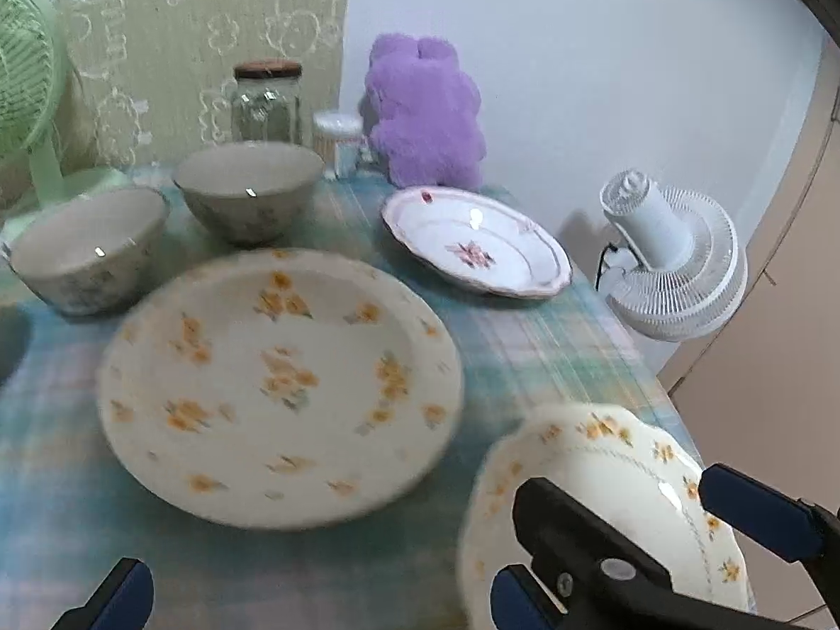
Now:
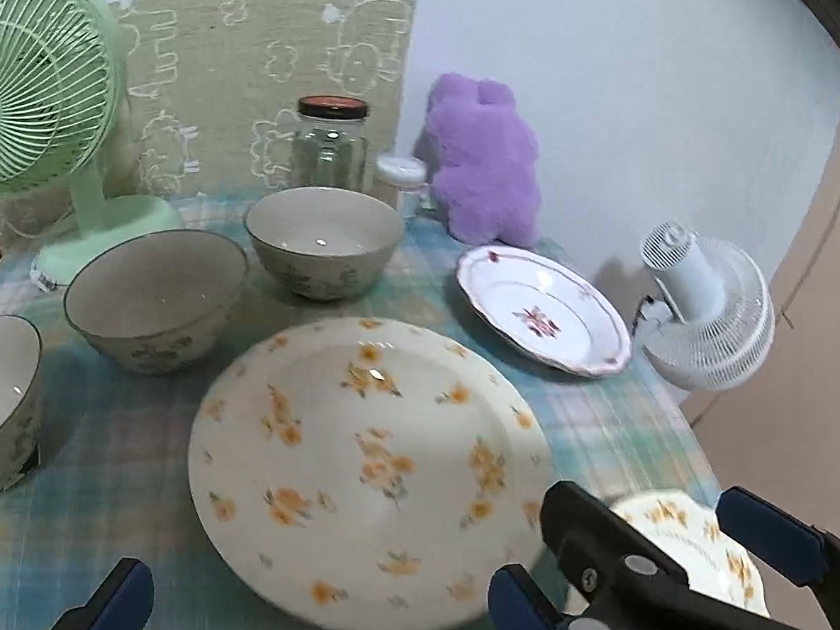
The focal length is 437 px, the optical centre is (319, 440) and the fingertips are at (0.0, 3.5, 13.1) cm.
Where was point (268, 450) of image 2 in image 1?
[176, 369]
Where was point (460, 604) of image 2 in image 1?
[342, 500]
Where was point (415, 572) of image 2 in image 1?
[303, 472]
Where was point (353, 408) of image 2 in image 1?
[263, 330]
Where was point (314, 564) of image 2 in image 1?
[203, 464]
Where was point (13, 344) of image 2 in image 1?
out of view
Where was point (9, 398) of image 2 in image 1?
out of view
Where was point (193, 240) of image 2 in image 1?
[125, 195]
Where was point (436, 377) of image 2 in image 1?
[346, 298]
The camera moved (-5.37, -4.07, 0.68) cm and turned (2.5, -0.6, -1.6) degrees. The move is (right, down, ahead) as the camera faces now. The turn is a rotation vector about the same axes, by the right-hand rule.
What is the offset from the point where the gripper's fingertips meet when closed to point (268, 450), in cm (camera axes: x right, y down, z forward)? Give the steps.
Match in image 1: (176, 369)
Lens distortion: too large to triangulate
Estimated depth ≈ 25.0 cm
Right of the camera = (x − centre x) × depth / focal length = (268 − 319) × 25.0 / 437 = -2.9 cm
Down from the camera = (y − centre y) × depth / focal length = (450 − 440) × 25.0 / 437 = 0.6 cm
From the fingertips = (right, down, depth) − fingertips = (-2.9, 0.6, 25.0) − (0.0, 3.5, 13.1) = (-2.9, -2.9, 11.9) cm
Between the fingers? no
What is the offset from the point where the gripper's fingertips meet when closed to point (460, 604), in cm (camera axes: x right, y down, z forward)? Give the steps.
Match in image 1: (342, 500)
Lens distortion: too large to triangulate
Estimated depth ≈ 18.5 cm
Right of the camera ≈ 6.5 cm
Down from the camera ≈ 7.6 cm
From the fingertips = (right, down, depth) − fingertips = (6.5, 7.6, 18.5) − (0.0, 3.5, 13.1) = (6.5, 4.1, 5.4) cm
Between the fingers? no
